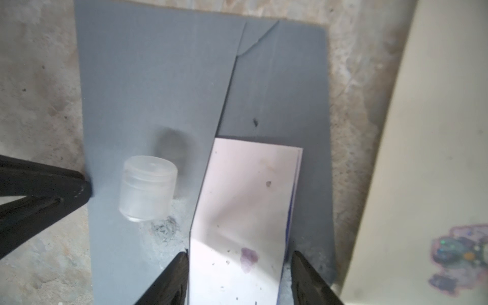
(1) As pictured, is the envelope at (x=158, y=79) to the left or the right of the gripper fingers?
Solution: Left
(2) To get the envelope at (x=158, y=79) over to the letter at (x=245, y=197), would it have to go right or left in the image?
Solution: Right
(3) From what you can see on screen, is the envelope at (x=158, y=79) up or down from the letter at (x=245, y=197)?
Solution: Up
